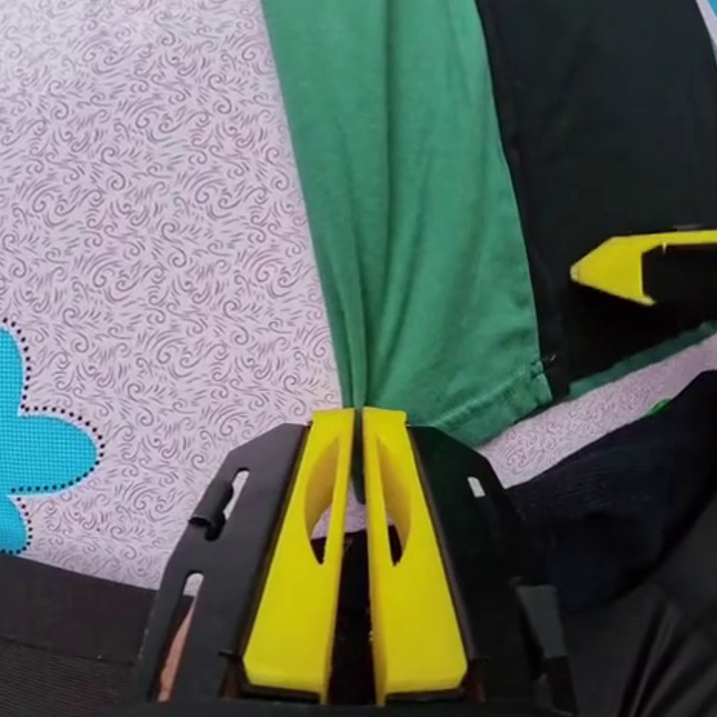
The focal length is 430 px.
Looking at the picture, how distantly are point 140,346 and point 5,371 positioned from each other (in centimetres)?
5.4

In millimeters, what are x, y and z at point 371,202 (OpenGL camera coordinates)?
(5, 59, -160)

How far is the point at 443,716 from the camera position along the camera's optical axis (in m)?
0.044

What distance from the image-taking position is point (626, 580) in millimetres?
229

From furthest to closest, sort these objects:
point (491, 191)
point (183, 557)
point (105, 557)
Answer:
point (491, 191)
point (105, 557)
point (183, 557)

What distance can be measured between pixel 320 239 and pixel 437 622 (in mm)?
130

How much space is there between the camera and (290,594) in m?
0.068

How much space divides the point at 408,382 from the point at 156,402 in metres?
0.099

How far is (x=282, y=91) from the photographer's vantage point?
0.466ft

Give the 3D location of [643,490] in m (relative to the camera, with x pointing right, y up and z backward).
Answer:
(0.165, -0.069, -0.209)

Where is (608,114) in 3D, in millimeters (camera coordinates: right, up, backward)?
(137, 138, -199)

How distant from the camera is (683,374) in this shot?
262 millimetres

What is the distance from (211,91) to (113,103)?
36mm

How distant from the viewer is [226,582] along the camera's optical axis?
6.8 cm

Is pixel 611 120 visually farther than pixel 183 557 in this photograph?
Yes

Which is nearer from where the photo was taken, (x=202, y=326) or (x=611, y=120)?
(x=202, y=326)

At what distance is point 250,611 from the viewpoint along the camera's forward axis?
0.064 m

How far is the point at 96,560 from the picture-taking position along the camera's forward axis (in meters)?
0.144

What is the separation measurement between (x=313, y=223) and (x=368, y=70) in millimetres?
65

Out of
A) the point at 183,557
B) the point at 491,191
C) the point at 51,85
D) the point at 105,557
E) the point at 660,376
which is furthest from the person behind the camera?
the point at 660,376

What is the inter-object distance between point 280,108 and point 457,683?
178mm

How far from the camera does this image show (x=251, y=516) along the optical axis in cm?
8.3

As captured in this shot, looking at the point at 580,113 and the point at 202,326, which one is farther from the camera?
the point at 580,113
